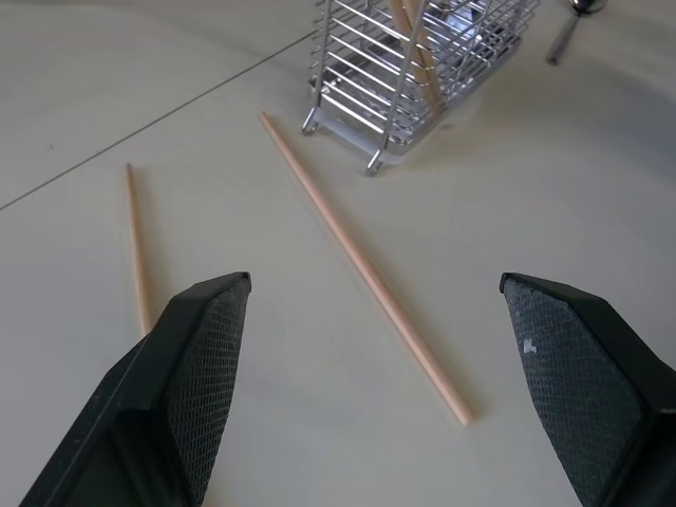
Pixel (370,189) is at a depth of 26.9 centimeters.
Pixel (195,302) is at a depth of 7.8 centimeters.
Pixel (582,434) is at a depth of 7.1 centimeters.
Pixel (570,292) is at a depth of 8.2 centimeters.
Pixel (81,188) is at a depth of 24.1 centimeters.
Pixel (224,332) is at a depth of 8.6 centimeters.
